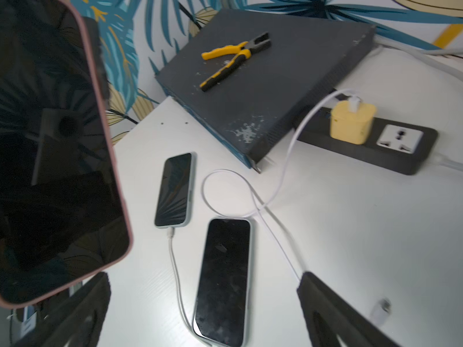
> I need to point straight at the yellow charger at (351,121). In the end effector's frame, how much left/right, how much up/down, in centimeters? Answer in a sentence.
Move the gripper 18.0 centimeters to the right and 3.2 centimeters up.
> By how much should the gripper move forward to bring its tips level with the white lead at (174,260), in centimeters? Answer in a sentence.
Only counting the approach direction, the white lead at (174,260) is forward of the fingertip plane by 16.6 centimeters.
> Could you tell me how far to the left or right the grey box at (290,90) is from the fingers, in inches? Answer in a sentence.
The side offset from the fingertips to the grey box at (290,90) works out to 5.7 inches to the right.
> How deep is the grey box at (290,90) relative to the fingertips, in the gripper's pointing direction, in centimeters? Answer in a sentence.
The fingertips would come level with the grey box at (290,90) after a forward move of 28.9 centimeters.
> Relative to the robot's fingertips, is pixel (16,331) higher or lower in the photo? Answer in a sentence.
In the photo, pixel (16,331) appears lower than the robot's fingertips.
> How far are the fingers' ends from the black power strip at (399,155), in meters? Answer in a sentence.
The gap between the jaw tips and the black power strip at (399,155) is about 0.282 meters.
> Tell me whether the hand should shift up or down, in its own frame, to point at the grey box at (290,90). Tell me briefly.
You'd move up.
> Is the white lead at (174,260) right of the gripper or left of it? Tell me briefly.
The white lead at (174,260) lies to the gripper's left.
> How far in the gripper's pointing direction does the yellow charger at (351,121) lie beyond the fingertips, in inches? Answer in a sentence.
Depth-wise, along the approach, the yellow charger at (351,121) lies in front of the fingers by 7.0 inches.
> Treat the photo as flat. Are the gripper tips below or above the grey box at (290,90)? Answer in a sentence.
The gripper tips appear below the grey box at (290,90) in the photo.
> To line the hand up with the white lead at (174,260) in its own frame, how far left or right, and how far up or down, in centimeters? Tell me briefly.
Shift 5.1 centimeters to the left and 18.2 centimeters down.
